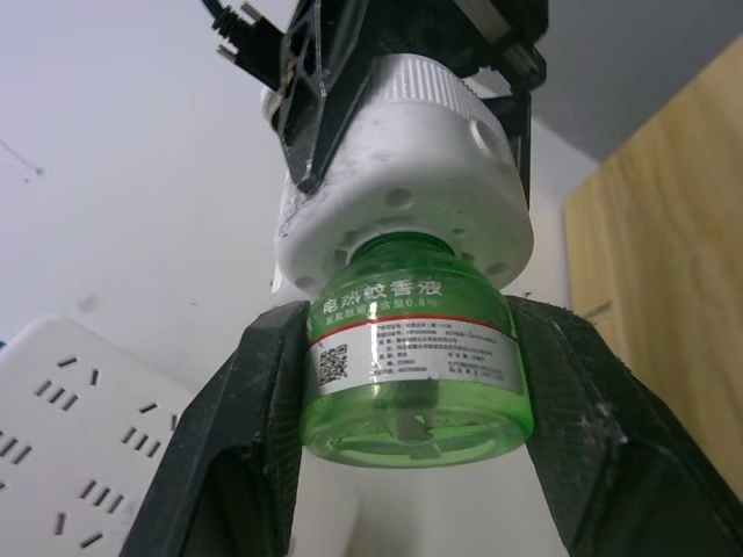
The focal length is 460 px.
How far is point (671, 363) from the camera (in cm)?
33.4
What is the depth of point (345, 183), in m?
0.09
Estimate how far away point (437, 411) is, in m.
0.07
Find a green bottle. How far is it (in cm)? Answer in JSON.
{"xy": [416, 382], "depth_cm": 6.8}
